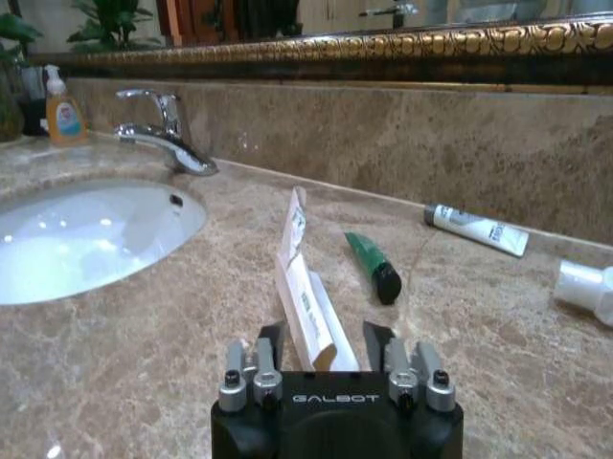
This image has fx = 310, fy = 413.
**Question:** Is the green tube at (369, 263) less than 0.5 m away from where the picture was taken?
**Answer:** yep

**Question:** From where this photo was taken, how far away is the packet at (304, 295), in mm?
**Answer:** 227 mm, roughly.

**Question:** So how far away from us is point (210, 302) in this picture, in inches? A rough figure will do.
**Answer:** Approximately 12 in.

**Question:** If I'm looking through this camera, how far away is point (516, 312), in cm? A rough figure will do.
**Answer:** I'd say 27 cm.

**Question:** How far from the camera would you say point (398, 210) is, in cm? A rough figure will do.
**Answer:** That's 44 cm.

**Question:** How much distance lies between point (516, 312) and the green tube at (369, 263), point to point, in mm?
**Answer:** Somewhere around 130 mm.

